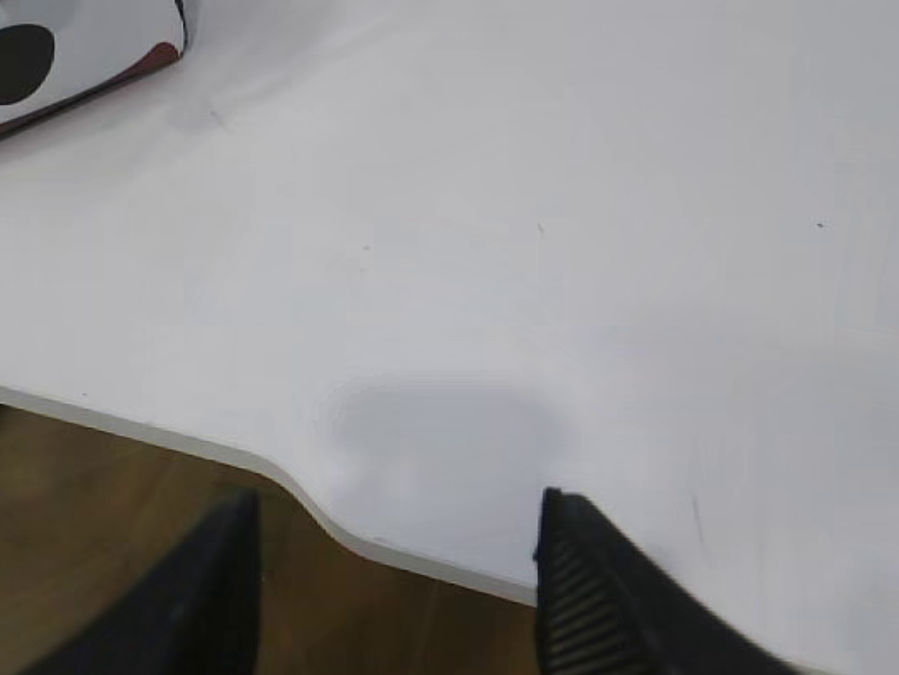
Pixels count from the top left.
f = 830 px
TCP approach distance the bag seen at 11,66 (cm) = 36.2
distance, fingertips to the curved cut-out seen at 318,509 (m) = 0.227
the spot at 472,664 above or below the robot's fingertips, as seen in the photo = below
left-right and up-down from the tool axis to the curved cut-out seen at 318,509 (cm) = 2.9 left, then 11.9 down
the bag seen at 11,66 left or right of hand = left
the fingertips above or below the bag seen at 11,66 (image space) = below
